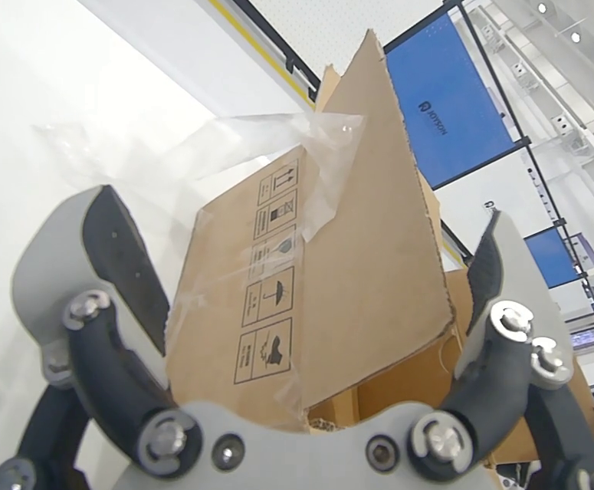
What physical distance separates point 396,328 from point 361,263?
4.4 centimetres

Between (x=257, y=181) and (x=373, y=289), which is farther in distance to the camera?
(x=257, y=181)

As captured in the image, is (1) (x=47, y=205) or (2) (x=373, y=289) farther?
(1) (x=47, y=205)

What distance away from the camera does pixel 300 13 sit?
2.083 meters

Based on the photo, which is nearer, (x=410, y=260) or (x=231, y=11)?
(x=410, y=260)

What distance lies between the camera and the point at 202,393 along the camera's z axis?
0.266 metres

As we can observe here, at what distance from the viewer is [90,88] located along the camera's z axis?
36.1cm

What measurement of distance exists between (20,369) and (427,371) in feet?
1.369

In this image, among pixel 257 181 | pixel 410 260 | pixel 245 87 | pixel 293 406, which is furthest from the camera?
pixel 245 87

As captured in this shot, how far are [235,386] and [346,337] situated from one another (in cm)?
10.5

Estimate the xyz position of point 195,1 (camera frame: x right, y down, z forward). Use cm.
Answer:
(-54.9, -129.9, 179.6)

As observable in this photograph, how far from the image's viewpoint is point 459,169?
3101 mm

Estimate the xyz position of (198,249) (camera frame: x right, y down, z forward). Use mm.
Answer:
(-98, 4, 373)

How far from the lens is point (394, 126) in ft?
0.603

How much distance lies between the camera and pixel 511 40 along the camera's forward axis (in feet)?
18.129

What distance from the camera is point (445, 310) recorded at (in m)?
0.123

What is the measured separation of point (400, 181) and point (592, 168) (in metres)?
7.151

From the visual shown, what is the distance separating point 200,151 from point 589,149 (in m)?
7.173

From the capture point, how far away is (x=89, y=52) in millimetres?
371

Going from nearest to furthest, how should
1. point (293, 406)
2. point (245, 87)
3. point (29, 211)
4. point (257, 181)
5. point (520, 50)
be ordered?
1. point (293, 406)
2. point (29, 211)
3. point (257, 181)
4. point (245, 87)
5. point (520, 50)

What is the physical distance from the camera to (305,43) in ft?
7.362

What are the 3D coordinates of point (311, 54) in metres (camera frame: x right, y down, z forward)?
(0.097, -1.278, 2.309)

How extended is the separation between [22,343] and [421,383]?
416 mm
